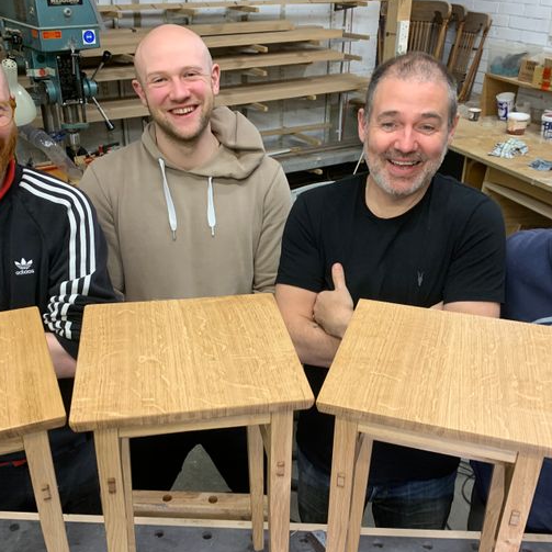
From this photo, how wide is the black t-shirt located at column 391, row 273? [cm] My estimate is 54 cm.
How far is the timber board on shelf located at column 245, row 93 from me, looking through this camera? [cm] About 323 cm from the camera.
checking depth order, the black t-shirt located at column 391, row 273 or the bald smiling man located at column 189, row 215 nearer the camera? The black t-shirt is closest.
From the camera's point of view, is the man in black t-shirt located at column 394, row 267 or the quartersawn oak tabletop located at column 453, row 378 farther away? That would be the man in black t-shirt.
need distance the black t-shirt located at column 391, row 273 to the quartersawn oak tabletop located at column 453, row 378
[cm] About 34 cm, straight-line.
